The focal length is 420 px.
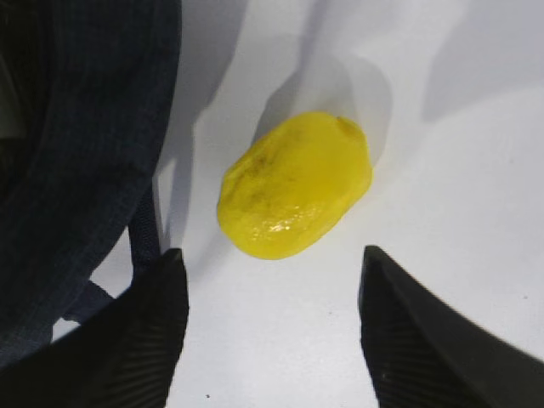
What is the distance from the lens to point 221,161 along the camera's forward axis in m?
0.203

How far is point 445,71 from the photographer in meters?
0.161

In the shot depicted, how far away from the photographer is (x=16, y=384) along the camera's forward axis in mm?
61

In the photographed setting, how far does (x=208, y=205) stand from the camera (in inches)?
8.37

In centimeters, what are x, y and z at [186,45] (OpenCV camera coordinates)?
(-4.1, -6.7, 19.5)

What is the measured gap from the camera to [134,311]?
3.37 inches

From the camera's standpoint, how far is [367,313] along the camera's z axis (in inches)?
4.37

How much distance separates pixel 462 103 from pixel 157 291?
0.132 metres

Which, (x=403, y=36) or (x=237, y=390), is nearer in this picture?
(x=403, y=36)

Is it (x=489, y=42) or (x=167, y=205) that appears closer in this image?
(x=489, y=42)

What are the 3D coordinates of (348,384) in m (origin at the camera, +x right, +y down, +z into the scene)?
(0.038, 0.099, 0.211)

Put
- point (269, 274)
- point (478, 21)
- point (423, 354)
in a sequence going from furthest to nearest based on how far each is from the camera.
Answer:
point (269, 274), point (478, 21), point (423, 354)

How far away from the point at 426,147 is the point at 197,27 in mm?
114

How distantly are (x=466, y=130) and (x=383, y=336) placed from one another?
9.9 centimetres

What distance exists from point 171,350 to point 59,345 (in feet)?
0.114

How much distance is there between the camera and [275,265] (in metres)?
0.209

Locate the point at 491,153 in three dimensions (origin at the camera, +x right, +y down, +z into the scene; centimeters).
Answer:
(8.4, -1.4, 16.2)

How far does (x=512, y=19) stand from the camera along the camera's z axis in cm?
14.9

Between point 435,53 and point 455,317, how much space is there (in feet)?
0.370

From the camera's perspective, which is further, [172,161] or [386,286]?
[172,161]

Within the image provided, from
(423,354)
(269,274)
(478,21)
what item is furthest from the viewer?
(269,274)

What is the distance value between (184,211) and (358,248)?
92 mm

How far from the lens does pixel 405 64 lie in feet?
0.542
